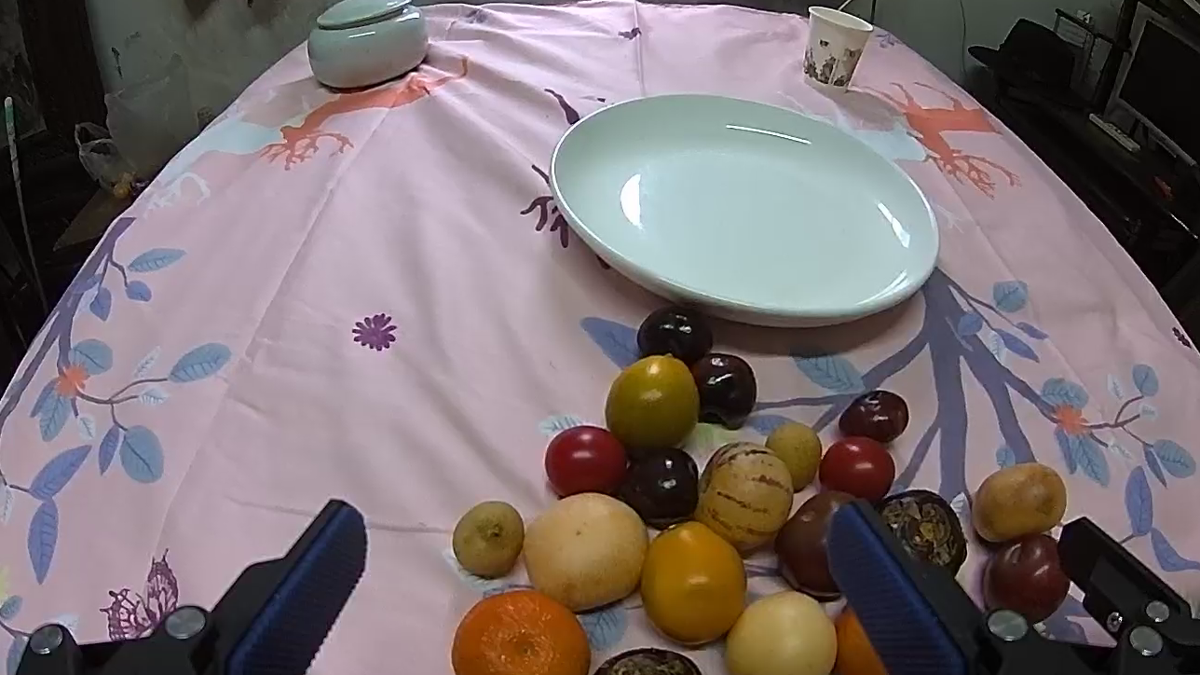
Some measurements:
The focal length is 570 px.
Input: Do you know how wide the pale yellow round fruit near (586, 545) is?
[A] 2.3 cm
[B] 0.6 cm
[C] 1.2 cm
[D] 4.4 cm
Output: [D]
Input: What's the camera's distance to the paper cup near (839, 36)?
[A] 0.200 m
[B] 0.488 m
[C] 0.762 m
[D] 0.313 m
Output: [B]
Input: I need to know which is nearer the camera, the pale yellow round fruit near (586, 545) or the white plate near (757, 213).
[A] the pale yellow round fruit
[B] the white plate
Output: [A]
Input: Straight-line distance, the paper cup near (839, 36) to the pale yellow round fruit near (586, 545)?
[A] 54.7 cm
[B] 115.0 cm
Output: [A]
